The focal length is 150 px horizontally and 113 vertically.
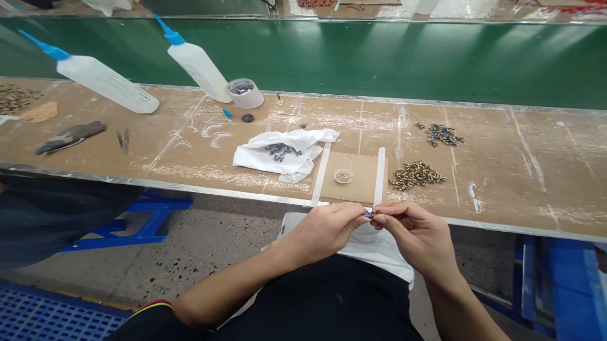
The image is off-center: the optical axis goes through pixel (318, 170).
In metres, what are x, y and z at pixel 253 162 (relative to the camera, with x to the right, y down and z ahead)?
(-0.153, -0.025, 0.353)

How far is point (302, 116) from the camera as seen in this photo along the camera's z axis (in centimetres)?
42.1

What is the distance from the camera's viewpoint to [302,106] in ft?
1.431

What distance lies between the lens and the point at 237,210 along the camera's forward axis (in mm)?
1048

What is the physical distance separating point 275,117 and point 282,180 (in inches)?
9.62

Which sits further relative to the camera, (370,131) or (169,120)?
(169,120)

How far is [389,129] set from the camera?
391 millimetres

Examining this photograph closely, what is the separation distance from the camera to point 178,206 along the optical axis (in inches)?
42.88

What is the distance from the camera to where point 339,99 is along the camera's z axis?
44.6cm

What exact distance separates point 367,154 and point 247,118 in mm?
353

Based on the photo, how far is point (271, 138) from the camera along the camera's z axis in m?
0.327

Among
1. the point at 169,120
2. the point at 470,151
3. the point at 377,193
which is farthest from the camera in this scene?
the point at 169,120

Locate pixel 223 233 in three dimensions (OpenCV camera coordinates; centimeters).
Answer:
(-64.3, 55.8, 100.3)

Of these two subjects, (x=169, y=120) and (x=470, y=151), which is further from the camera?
(x=169, y=120)

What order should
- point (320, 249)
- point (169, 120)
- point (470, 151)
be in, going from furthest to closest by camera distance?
point (169, 120), point (470, 151), point (320, 249)

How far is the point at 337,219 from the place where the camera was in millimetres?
175

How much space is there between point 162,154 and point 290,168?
13.51 inches

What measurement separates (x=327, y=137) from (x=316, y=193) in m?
0.176

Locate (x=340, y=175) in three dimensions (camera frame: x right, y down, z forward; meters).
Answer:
(0.047, 0.016, 0.327)

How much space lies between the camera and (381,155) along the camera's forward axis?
0.361 m

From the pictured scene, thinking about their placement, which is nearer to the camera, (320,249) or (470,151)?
(320,249)

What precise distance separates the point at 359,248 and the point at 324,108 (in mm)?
496

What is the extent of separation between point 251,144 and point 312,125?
17.0cm
